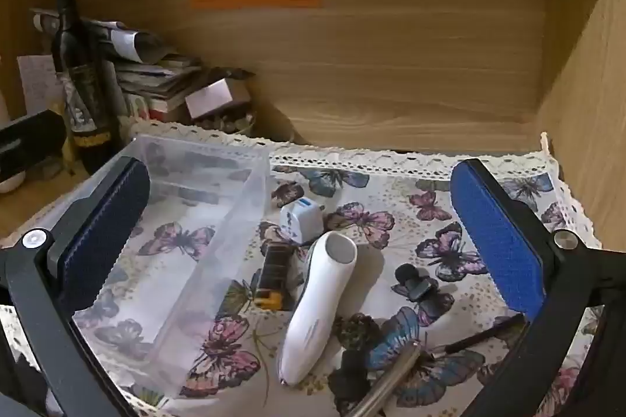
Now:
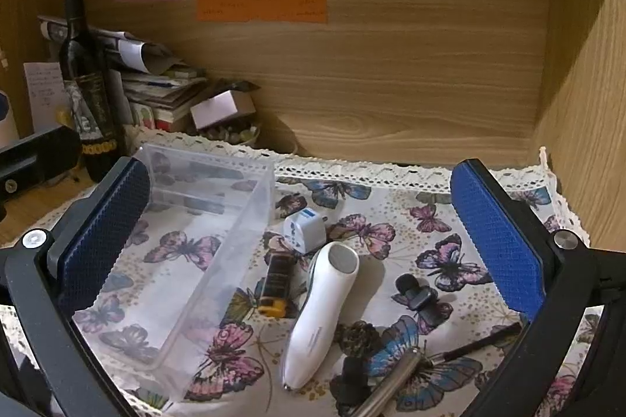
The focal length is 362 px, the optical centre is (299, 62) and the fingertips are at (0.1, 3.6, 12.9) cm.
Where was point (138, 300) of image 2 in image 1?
[133, 294]
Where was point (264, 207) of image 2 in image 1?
[259, 197]
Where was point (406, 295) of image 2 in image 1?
[405, 285]
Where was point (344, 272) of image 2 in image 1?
[342, 263]
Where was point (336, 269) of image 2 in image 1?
[334, 259]
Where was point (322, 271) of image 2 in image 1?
[319, 262]
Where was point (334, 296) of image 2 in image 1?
[331, 287]
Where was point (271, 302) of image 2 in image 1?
[267, 294]
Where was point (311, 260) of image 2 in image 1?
[308, 250]
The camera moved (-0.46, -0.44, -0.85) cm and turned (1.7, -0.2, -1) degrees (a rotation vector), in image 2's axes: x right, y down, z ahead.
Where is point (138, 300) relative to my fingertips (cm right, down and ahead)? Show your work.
Same point in image 1: (133, 294)
Lens distortion: too large to triangulate
Estimated depth: about 25.1 cm
Right of the camera: about -14.5 cm
Down from the camera: about 21.6 cm
Offset = (right, down, depth) - fingertips = (-14.5, 21.6, 25.1) - (0.1, 3.6, 12.9) = (-14.6, 18.0, 12.2) cm
Would the fingertips close on that exact spot? no
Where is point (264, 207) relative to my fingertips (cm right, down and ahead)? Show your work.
Same point in image 1: (259, 197)
Lens distortion: small
With the camera's turn undone = (259, 197) rotated by (-1.7, 0.2, 1) degrees = (257, 209)
Shift in x = 257 - 264 = -7 px, too small to triangulate
Estimated depth: about 35.5 cm
Right of the camera: about -3.7 cm
Down from the camera: about 15.1 cm
Offset = (right, down, depth) - fingertips = (-3.7, 15.1, 35.5) - (0.1, 3.6, 12.9) = (-3.8, 11.5, 22.6) cm
Would the fingertips close on that exact spot? no
